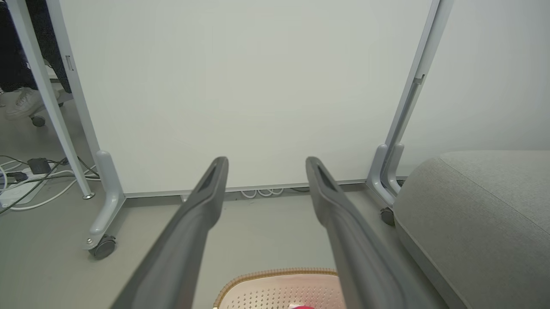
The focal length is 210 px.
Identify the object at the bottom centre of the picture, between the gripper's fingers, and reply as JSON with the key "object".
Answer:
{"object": "basket"}
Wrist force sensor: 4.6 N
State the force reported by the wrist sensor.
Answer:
The wrist sensor reports a force of 4.6 N.
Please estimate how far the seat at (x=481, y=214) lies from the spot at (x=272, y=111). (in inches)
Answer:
Around 21.3 inches
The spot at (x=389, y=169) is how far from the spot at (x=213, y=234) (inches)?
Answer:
Around 28.0 inches
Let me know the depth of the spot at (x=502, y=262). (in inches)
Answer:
Around 13.6 inches
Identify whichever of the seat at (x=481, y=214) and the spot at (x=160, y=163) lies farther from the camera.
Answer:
The spot at (x=160, y=163)
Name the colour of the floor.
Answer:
Grey
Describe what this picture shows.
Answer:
A gripper's two grey fingers point towards a large white board on wheels, with a pale pink perforated basket below, a grey upholstered piece of furniture on the right, and cables on the floor to the left.
